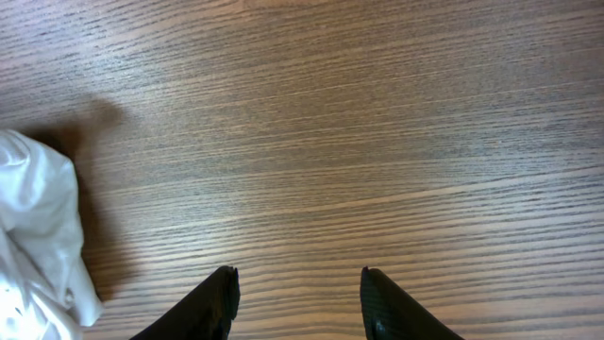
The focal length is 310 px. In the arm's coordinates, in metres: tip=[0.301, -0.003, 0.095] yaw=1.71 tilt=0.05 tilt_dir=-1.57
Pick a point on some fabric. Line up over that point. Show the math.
Fabric: at (51, 303)
Going straight down, the gripper lands at: (308, 154)
Error right in the picture: about -0.185 m
Error up in the picture: about -0.112 m
Picture right, in the arm's axes = (cos(yaw), sin(yaw)) = (cos(1.71), sin(1.71)) = (-0.139, 0.990)
Picture up, in the arm's axes = (-sin(yaw), cos(yaw)) = (-0.990, -0.139)
Move = error right * picture right + error up * picture up = -0.185 * (-0.139, 0.990) + (-0.112) * (-0.990, -0.139) = (0.137, -0.168) m
New position = tip + move = (0.301, -0.003) + (0.137, -0.168) = (0.438, -0.171) m
Length of the move = sqrt(0.137^2 + (-0.168)^2) = 0.217 m
Lined up already (within 0.02 m)? 0.217 >= 0.02, so no
